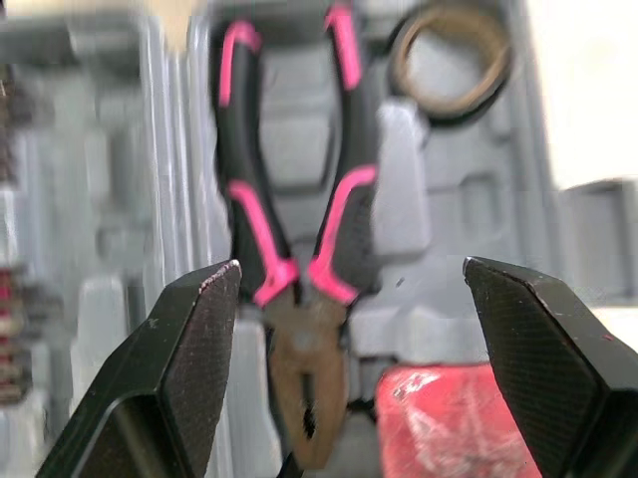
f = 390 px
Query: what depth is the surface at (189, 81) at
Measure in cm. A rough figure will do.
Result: 14 cm
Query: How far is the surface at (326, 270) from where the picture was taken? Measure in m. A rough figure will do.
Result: 0.13 m
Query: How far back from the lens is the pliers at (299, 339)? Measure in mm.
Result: 134 mm
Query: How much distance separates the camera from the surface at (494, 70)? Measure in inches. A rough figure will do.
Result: 5 in
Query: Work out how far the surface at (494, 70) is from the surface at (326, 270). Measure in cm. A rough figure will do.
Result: 9 cm
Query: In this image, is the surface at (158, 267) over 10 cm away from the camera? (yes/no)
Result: yes
